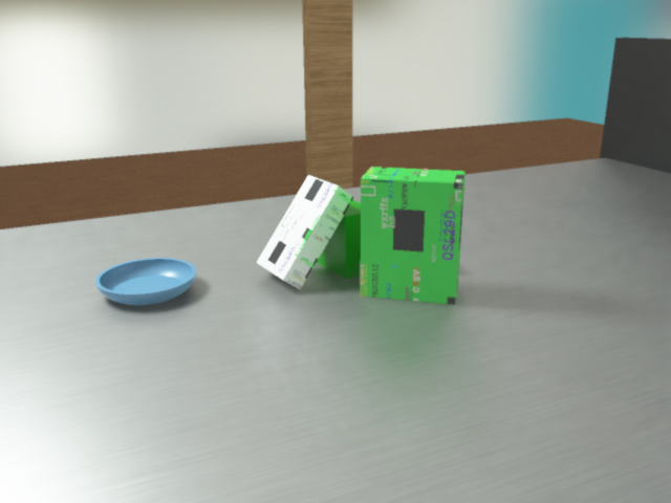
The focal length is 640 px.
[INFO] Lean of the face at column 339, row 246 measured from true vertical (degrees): 0 deg
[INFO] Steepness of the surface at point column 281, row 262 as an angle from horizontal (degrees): 52 deg
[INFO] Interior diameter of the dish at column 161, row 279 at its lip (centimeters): 7.4 cm
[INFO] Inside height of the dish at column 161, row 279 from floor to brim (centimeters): 1.2 cm
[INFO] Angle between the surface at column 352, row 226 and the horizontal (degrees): 90 deg
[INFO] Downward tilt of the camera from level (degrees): 20 deg
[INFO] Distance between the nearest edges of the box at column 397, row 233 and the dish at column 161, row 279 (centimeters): 13.6 cm
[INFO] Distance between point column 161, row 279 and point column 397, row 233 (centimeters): 20.8 cm
